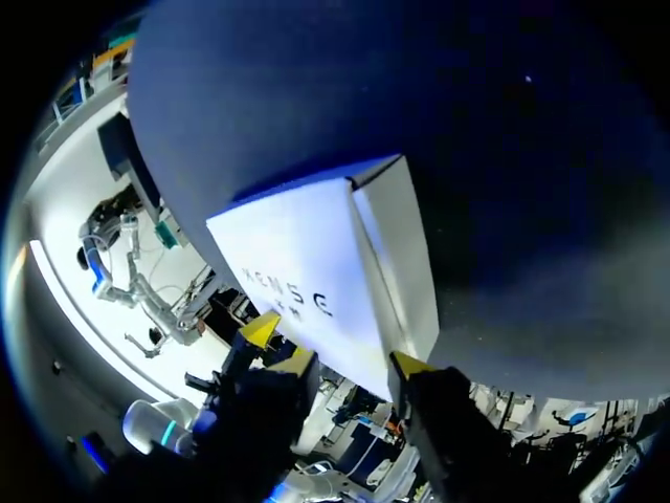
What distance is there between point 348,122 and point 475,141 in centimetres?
5.9

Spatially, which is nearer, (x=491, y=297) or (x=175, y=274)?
(x=491, y=297)

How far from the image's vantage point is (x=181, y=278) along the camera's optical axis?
2266mm

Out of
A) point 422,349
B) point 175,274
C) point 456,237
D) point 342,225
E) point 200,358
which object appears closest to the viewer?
point 342,225

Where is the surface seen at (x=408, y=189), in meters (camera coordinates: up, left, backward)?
(0.036, -0.026, -0.092)

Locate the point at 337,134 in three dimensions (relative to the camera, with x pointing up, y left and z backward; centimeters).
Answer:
(6.8, 0.6, -9.7)

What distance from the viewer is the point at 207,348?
263.1cm

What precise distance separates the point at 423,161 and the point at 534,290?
9.3cm

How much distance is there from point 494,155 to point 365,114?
2.31 inches

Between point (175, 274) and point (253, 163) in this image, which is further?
point (175, 274)

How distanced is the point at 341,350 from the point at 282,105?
0.546 feet

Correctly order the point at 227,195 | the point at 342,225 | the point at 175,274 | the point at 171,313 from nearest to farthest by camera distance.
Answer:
the point at 342,225 < the point at 227,195 < the point at 171,313 < the point at 175,274

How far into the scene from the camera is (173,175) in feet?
0.913

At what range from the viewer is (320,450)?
3.901 metres

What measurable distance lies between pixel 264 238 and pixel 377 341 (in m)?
0.088

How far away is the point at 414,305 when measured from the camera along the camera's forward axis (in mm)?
112

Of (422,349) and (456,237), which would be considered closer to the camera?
(456,237)

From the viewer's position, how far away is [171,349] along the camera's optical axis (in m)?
2.167

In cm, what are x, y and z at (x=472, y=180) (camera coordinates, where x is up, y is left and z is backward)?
(3.8, -5.3, -7.8)

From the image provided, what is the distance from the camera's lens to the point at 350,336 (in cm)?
12.8

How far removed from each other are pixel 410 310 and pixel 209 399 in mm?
186

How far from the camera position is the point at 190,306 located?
1369mm

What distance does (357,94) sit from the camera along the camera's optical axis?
0.076 m
